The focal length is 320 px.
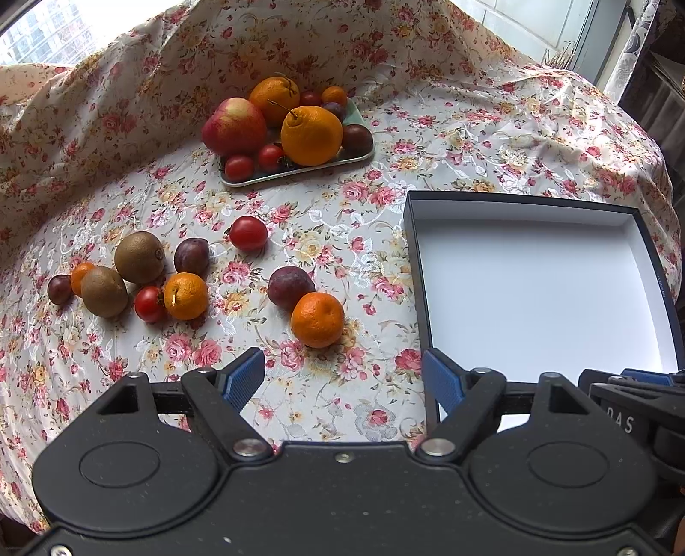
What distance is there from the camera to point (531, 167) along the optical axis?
0.346 metres

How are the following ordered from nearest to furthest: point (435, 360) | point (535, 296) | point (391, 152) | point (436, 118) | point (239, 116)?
point (435, 360)
point (535, 296)
point (239, 116)
point (391, 152)
point (436, 118)

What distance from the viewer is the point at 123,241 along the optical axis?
26.6 centimetres

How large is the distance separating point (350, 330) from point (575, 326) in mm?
225

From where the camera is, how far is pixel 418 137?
0.374 metres

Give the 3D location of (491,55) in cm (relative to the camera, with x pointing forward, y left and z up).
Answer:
(44.6, -27.5, 41.9)

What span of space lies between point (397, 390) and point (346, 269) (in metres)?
0.116

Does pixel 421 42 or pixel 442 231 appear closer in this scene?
pixel 442 231

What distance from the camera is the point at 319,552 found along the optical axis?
1.37 inches

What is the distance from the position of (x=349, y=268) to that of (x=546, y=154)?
32.2 cm

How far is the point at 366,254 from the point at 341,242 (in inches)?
1.05

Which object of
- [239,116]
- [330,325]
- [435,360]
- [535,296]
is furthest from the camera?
[239,116]

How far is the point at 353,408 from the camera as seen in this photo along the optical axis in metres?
0.237

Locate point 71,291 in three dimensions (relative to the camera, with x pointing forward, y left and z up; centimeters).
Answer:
(28.2, 33.3, -1.5)

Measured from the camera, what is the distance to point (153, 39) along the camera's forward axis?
0.274 metres

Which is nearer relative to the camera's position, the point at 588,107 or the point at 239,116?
the point at 239,116

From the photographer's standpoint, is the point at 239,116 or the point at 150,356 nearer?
the point at 150,356

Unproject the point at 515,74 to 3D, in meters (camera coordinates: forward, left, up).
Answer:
(0.430, -0.308, 0.369)

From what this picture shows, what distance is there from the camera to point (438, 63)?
16.48 inches

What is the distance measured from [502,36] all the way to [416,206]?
10.408ft

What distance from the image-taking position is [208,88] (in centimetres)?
34.5

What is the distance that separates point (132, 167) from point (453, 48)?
535 mm

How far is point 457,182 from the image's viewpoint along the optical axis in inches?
13.17
